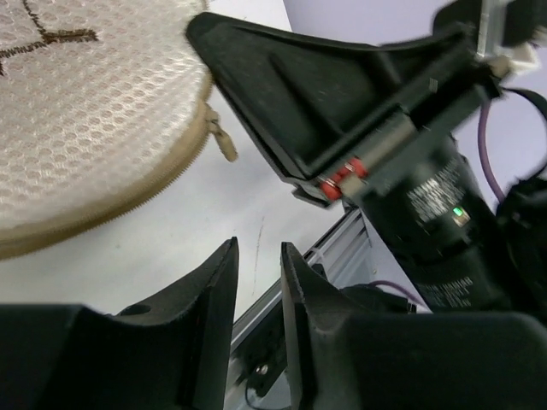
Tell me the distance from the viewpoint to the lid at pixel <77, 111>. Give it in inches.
4.4 in
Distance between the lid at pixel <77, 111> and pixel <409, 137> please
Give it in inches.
5.0 in
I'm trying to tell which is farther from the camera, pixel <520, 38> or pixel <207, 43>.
pixel <520, 38>
